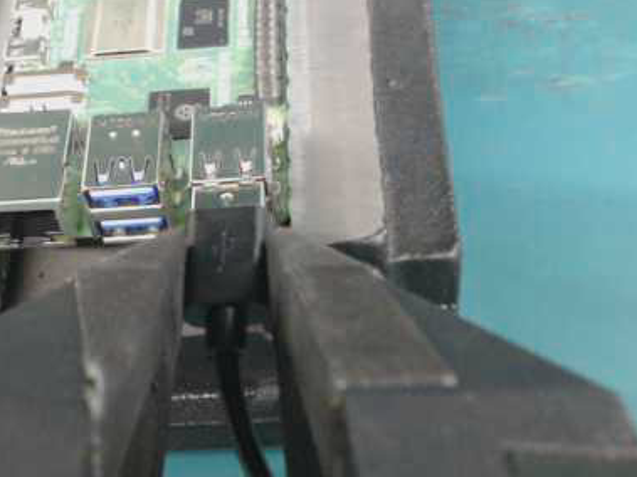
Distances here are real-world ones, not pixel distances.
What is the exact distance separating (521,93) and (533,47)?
0.063 feet

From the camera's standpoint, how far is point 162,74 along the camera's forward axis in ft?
0.751

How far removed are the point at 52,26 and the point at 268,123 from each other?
0.070m

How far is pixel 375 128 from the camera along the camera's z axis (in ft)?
0.700

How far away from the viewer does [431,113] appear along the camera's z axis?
0.225 m

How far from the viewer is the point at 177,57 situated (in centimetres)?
23.2

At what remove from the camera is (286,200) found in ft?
0.676

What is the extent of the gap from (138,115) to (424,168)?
0.057 meters

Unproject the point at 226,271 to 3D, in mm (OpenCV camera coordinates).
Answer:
(-14, 5, 163)

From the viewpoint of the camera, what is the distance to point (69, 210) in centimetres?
20.0

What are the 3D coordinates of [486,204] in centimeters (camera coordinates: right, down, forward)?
(4.2, -0.9, 27.7)

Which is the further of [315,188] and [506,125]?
[506,125]

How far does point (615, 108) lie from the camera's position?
29.5 cm

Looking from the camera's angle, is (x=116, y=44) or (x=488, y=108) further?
(x=488, y=108)

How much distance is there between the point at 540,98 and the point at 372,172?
0.361 feet

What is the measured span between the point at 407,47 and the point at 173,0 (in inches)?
2.10

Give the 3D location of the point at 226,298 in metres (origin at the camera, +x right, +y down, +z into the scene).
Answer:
(-0.014, 0.009, 0.162)

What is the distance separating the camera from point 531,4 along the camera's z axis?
1.068 feet

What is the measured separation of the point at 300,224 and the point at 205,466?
0.223 feet

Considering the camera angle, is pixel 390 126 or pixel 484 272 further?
pixel 484 272

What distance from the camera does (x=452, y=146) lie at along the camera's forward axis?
29.1 centimetres

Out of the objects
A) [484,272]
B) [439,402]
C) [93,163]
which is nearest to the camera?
[439,402]

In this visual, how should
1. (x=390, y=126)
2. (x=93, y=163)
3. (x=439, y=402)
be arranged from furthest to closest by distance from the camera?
(x=390, y=126) > (x=93, y=163) > (x=439, y=402)
